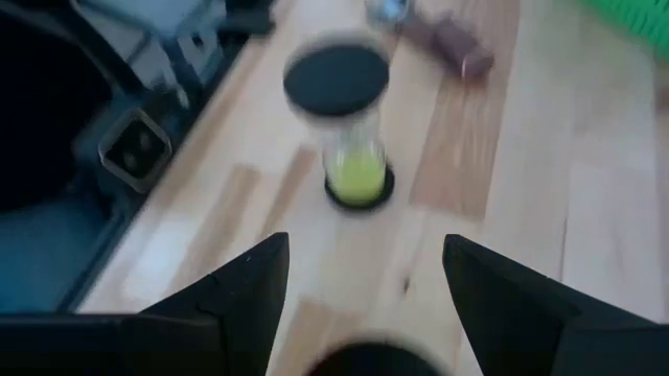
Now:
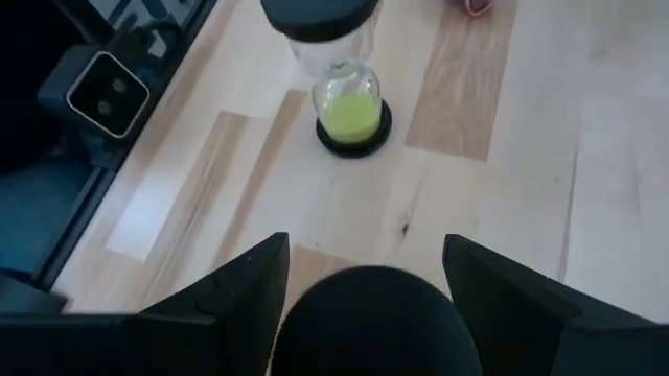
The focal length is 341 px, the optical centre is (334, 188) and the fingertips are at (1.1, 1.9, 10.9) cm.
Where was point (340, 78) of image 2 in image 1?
[348, 146]
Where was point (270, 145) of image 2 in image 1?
[280, 199]
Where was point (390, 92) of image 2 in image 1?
[393, 153]
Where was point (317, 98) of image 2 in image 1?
[327, 160]
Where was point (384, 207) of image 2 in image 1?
[386, 264]
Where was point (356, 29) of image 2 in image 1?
[366, 107]
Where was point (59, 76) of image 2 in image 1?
[92, 133]
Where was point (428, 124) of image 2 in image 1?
[428, 186]
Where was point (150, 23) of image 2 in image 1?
[175, 82]
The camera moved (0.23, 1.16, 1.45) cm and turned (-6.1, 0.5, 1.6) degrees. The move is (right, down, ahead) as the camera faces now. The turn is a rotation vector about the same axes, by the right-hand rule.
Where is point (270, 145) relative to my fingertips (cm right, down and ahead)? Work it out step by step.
Match in image 1: (280, 199)
Lens distortion: small
Without the rotation = (280, 199) rotated by (6.1, -0.5, -1.6) degrees = (277, 164)
Disparity in y = 164 - 145 = 19 px
Pixels from centre = 164 - 188 = -24 px
Depth = (focal length * move down - pixels from centre * move ahead) / disparity = (341 * 1.16 - (-24) * 1.45) / 19 = (395.56 - (-34.8)) / 19 = 430.36 / 19 = 22.7 cm
Right of the camera = (x - centre x) * depth / focal length = (270 - 334) * 22.7 / 341 = -4.3 cm
Down from the camera = (y - centre y) * depth / focal length = (145 - 188) * 22.7 / 341 = -2.9 cm
Offset = (right, down, depth) - fingertips = (-4.3, -2.9, 22.7) - (1.1, 1.9, 10.9) = (-5.4, -4.8, 11.8) cm
If I closed now, would that point be between the fingertips? no
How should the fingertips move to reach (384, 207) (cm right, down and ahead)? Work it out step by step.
Match in image 1: (386, 264)
Lens distortion: small
Without the rotation = (386, 264) rotated by (6.1, -0.5, -1.6) degrees = (384, 225)
Disparity in y = 225 - 207 = 18 px
Pixels from centre = 225 - 188 = 37 px
Depth = (focal length * move down - pixels from centre * move ahead) / disparity = (341 * 1.16 - 37 * 1.45) / 18 = (395.56 - 53.65) / 18 = 341.91 / 18 = 19.0 cm
Right of the camera = (x - centre x) * depth / focal length = (384 - 334) * 19.0 / 341 = 2.8 cm
Down from the camera = (y - centre y) * depth / focal length = (207 - 188) * 19.0 / 341 = 1.1 cm
Offset = (right, down, depth) - fingertips = (2.8, 1.1, 19.0) - (1.1, 1.9, 10.9) = (1.7, -0.8, 8.1) cm
If I closed now, would that point be between the fingertips? no
